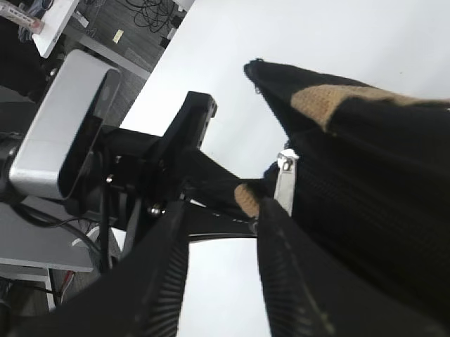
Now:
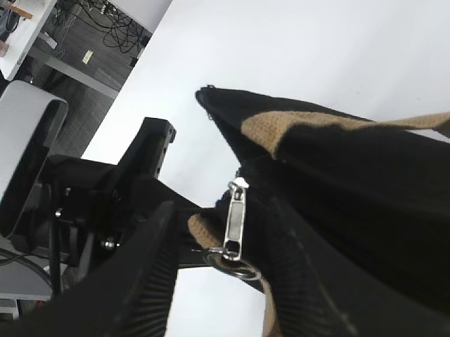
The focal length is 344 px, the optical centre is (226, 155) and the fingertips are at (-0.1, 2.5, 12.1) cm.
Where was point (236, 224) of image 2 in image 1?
[286, 193]
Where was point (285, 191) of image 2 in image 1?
[335, 163]
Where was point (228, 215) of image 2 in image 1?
[277, 185]
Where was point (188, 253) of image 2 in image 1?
[230, 223]
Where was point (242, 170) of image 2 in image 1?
[291, 142]
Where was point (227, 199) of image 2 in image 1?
[275, 170]
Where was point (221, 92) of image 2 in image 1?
[269, 66]
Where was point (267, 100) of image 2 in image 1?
[313, 75]
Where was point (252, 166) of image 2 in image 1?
[301, 139]
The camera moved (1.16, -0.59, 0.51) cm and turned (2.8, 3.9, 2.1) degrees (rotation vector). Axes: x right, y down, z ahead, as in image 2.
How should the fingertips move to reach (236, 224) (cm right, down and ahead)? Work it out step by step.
Match in image 1: (286, 193)
Lens distortion: small
Corrected for the turn = (286, 193) rotated by (-2.8, -3.9, -2.1) degrees = (264, 208)
Disparity in x = 264 − 236 = 28 px
Pixels from centre = 264 − 226 = 38 px
Depth = (focal length × move right − pixels from centre × move ahead) / disparity = (344 × 1.16 − 38 × 0.51) / 28 = (399.04 − 19.38) / 28 = 379.66 / 28 = 13.6 cm
Right of the camera = (x − centre x) × depth / focal length = (236 − 226) × 13.6 / 344 = 0.4 cm
Down from the camera = (y − centre y) × depth / focal length = (224 − 155) × 13.6 / 344 = 2.7 cm
From the fingertips = (right, down, depth) − fingertips = (0.4, 2.7, 13.6) − (-0.1, 2.5, 12.1) = (0.5, 0.2, 1.5) cm
Would the fingertips close on that exact spot? maybe
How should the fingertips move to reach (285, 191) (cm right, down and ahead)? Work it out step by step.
Match in image 1: (335, 163)
Lens distortion: small
Corrected for the turn = (335, 163) rotated by (-2.8, -3.9, -2.1) degrees = (310, 176)
Disparity in x = 310 − 285 = 25 px
Pixels from centre = 310 − 226 = 84 px
Depth = (focal length × move right − pixels from centre × move ahead) / disparity = (344 × 1.16 − 84 × 0.51) / 25 = (399.04 − 42.84) / 25 = 356.2 / 25 = 14.2 cm
Right of the camera = (x − centre x) × depth / focal length = (285 − 226) × 14.2 / 344 = 2.4 cm
Down from the camera = (y − centre y) × depth / focal length = (191 − 155) × 14.2 / 344 = 1.5 cm
From the fingertips = (right, down, depth) − fingertips = (2.4, 1.5, 14.2) − (-0.1, 2.5, 12.1) = (2.5, -1.0, 2.1) cm
Would the fingertips close on that exact spot? no
